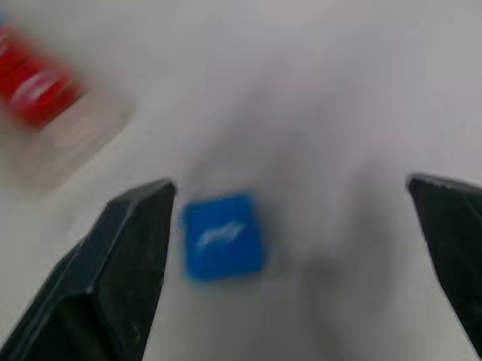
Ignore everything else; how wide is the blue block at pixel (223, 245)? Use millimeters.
29mm.
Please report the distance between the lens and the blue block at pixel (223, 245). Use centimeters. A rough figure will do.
13cm.
